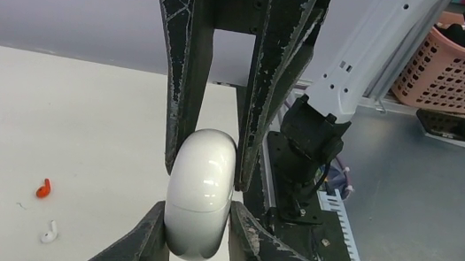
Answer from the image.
Q: How wide is the case from the gripper's point of view?
A: roughly 0.021 meters
Q: From where the camera stands, is the red earbud at <43, 187> or the case closer?
A: It looks like the case is nearer.
Q: Longest side of the case — how long?
A: 0.046 meters end to end.
Q: If I'm looking through this camera, how far away is the white earbud at <49, 232>?
A: I'd say 0.431 meters.
